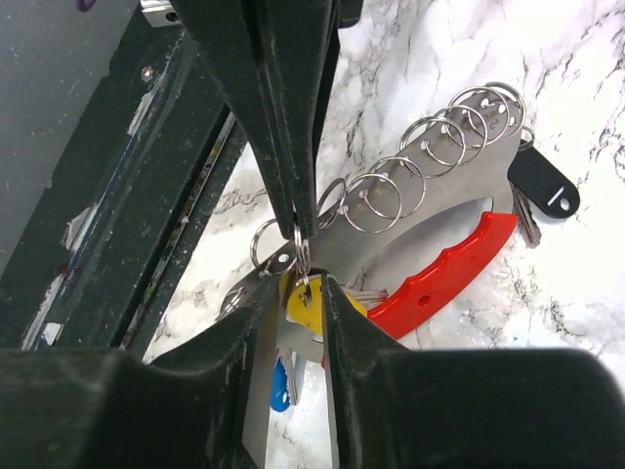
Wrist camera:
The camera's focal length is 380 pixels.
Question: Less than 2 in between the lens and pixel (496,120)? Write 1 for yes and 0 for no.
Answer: 0

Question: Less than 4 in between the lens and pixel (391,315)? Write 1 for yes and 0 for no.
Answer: 0

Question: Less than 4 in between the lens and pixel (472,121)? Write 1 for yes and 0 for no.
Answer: 0

